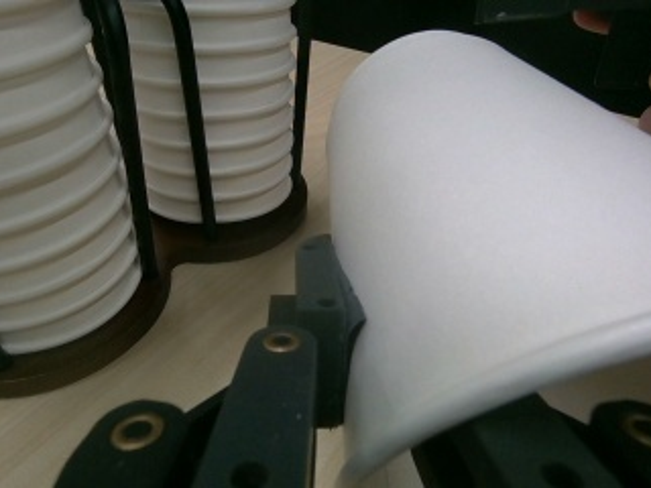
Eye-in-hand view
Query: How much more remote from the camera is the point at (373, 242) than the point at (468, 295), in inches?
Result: 0.9 inches
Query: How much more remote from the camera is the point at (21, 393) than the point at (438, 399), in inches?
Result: 3.8 inches
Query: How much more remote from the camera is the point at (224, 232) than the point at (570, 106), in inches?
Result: 5.4 inches
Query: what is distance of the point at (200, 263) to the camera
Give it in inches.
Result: 8.8 inches
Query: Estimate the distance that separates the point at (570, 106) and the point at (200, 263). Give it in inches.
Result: 7.0 inches
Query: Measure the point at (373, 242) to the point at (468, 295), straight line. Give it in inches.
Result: 1.0 inches
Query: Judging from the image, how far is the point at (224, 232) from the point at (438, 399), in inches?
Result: 7.0 inches
